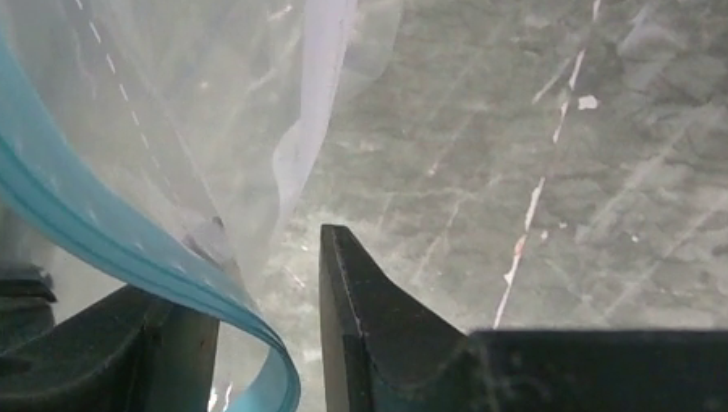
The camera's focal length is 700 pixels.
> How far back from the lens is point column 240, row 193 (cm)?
It's about 38.5 cm away.
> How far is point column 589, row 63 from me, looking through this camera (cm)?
Approximately 30.9 cm.
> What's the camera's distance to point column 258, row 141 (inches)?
15.0 in or so.
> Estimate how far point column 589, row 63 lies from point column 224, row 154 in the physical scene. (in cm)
Roughly 19.5 cm in a straight line.
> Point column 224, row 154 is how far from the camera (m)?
Somewhere near 0.387 m.
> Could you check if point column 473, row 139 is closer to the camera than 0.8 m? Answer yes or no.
yes
